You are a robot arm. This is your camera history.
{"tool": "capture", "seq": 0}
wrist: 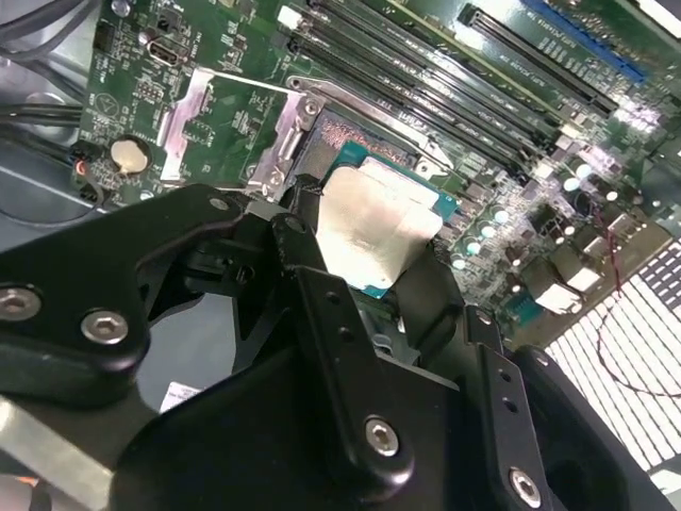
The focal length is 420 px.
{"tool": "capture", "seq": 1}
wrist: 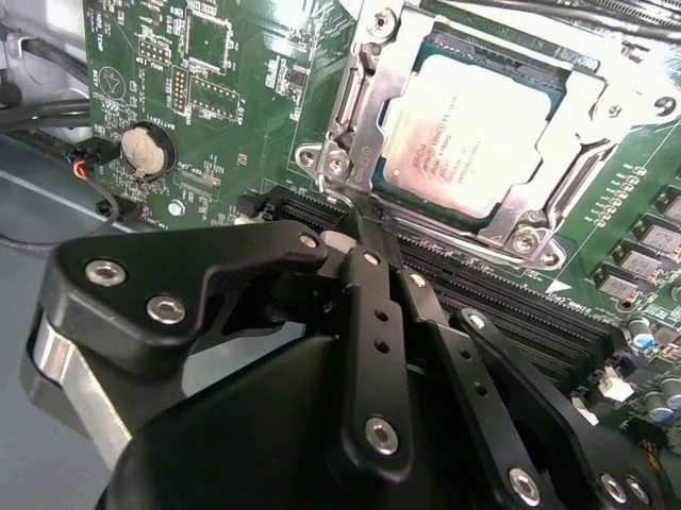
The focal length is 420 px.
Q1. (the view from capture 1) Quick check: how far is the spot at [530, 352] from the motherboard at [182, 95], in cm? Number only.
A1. 16.8

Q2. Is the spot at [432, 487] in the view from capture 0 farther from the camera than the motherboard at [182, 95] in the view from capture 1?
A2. no

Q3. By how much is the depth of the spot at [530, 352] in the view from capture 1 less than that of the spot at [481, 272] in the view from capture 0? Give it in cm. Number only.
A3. 11.5

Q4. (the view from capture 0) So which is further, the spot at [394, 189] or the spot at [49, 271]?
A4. spot at [394, 189]

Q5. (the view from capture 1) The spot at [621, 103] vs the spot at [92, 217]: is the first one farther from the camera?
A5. no

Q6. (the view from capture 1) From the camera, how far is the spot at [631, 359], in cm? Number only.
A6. 14.2

